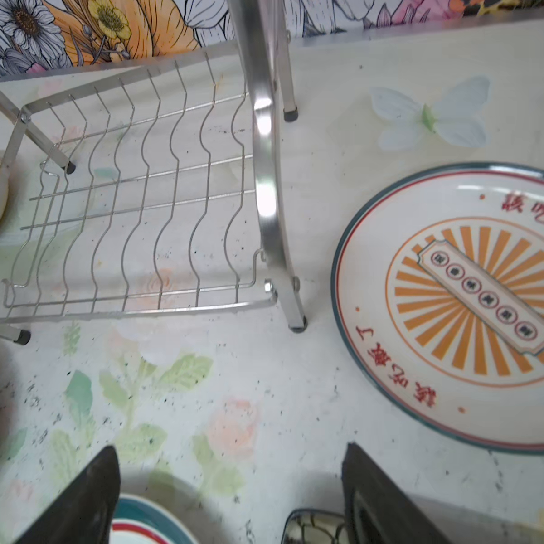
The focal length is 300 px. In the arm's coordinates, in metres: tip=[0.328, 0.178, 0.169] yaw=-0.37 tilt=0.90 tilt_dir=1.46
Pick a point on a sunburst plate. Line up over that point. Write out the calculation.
Sunburst plate: at (500, 306)
Spot straight below the gripper: (290, 437)
Error right in the picture ≈ 0.159 m
Error up in the picture ≈ 0.081 m
Picture right, in the arm's axes = (cos(yaw), sin(yaw)) = (cos(-0.37), sin(-0.37)) = (0.932, -0.362)
Picture up, in the arm's axes = (-sin(yaw), cos(yaw)) = (0.362, 0.932)
Move = error right × picture right + error up × picture up = 0.159 × (0.932, -0.362) + 0.081 × (0.362, 0.932) = (0.178, 0.018) m
New position = tip + move = (0.328, 0.178) + (0.178, 0.018) = (0.506, 0.196) m
Length of the move = √(0.178² + 0.018²) = 0.179 m
Lined up already (within 0.02 m)? 0.179 ≥ 0.02, so no
